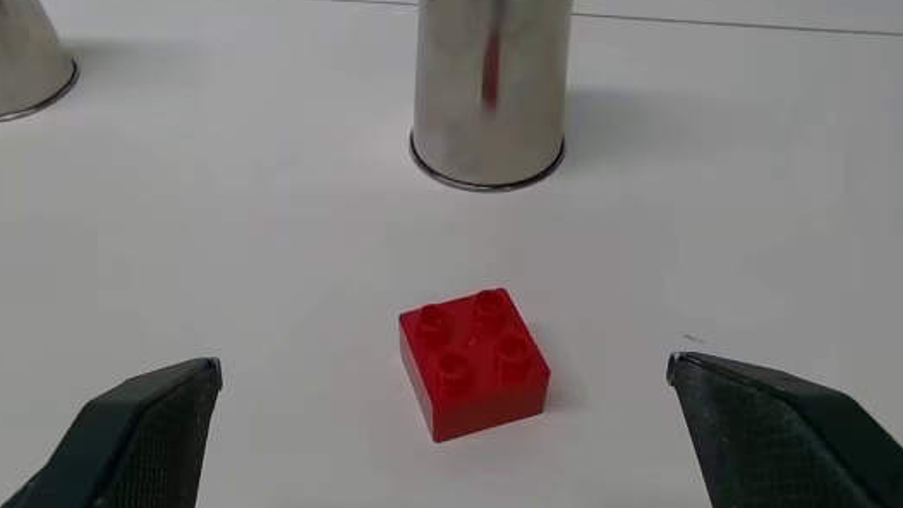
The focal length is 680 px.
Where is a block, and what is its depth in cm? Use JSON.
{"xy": [476, 361], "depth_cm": 17.6}
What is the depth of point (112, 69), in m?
0.32
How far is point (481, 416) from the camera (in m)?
0.17
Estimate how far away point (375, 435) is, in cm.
18.0
